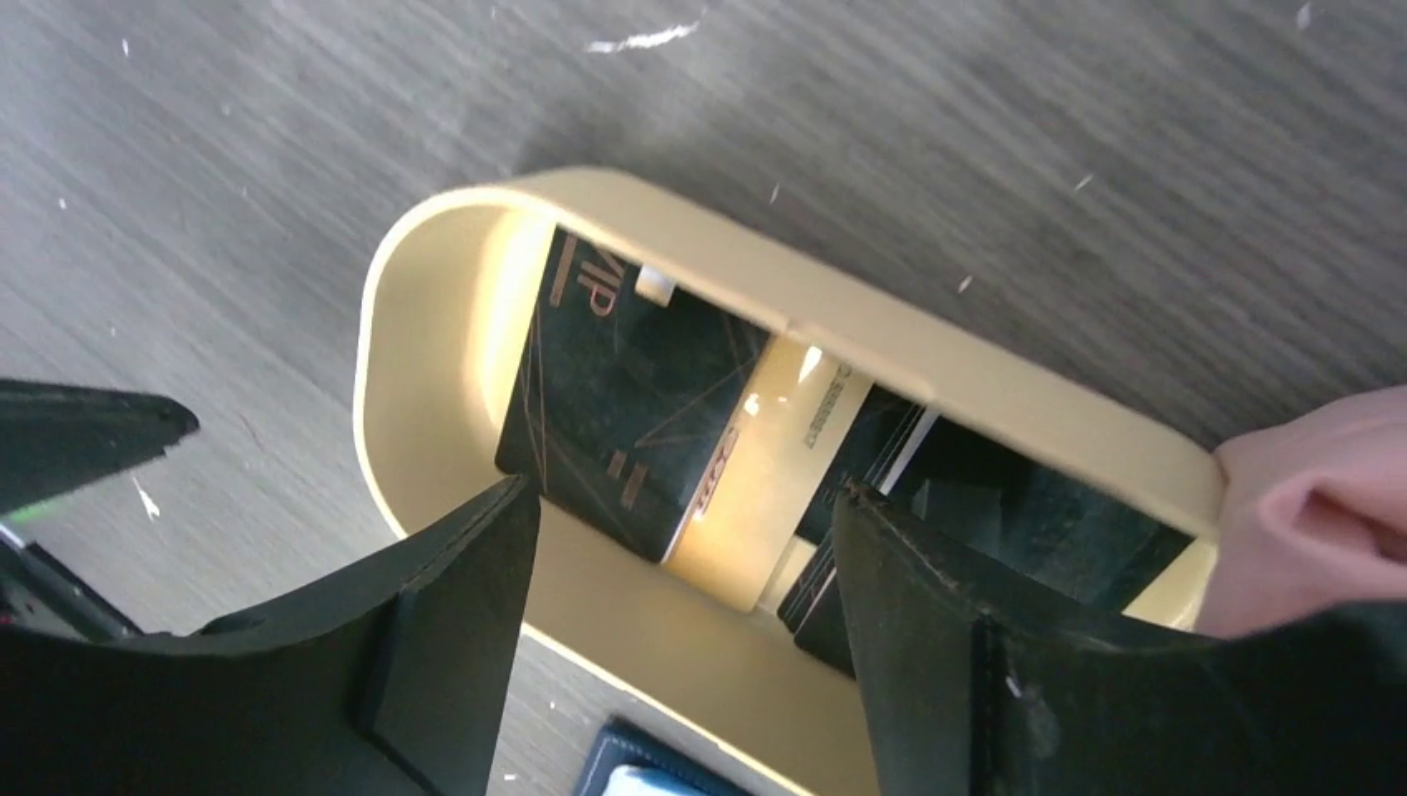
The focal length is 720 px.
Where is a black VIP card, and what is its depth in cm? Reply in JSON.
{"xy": [637, 365], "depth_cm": 16.6}
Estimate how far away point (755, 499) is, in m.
0.17
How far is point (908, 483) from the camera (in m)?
0.15
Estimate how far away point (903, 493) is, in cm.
15.7
